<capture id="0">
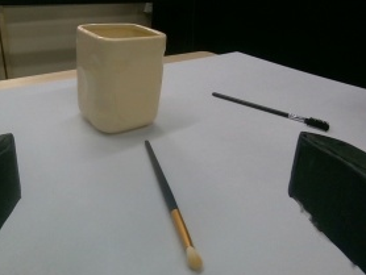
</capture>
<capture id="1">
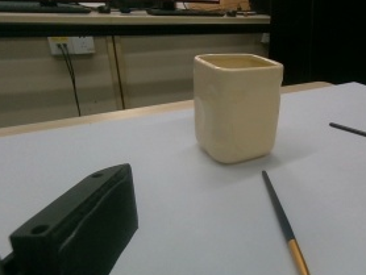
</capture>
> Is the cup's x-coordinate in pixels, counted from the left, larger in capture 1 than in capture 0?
yes
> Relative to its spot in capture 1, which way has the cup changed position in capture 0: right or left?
left
